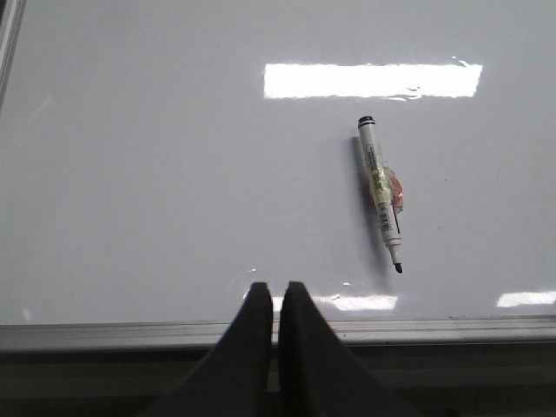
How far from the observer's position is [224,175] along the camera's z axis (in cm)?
37.0

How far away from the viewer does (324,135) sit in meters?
0.392

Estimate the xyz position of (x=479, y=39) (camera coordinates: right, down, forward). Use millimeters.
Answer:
(208, -157, 447)

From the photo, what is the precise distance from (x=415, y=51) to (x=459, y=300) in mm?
244

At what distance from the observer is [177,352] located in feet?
1.059

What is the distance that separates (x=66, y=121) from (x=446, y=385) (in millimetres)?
406

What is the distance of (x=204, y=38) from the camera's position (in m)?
0.417

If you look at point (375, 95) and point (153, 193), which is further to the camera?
point (375, 95)

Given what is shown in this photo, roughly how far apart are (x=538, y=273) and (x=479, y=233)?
0.188 ft

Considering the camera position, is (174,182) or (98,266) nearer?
(98,266)

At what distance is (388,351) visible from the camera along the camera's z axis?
0.343 metres

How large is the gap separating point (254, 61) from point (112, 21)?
0.141 metres

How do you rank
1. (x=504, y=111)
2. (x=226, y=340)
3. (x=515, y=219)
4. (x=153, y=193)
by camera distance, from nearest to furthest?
1. (x=226, y=340)
2. (x=153, y=193)
3. (x=515, y=219)
4. (x=504, y=111)

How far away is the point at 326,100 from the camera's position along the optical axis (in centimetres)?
40.6

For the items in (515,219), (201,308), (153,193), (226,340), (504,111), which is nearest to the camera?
(226,340)

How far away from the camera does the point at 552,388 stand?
40.7cm

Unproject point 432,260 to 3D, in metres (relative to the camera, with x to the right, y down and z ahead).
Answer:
(0.130, 0.058, 0.364)

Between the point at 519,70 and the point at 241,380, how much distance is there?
470mm

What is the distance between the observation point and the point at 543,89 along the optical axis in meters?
0.432

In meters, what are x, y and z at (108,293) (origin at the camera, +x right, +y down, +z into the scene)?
(-0.130, 0.078, 0.329)

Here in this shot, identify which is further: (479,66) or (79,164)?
(479,66)

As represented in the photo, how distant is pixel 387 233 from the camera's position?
0.342 m

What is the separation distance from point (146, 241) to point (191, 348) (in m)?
0.090
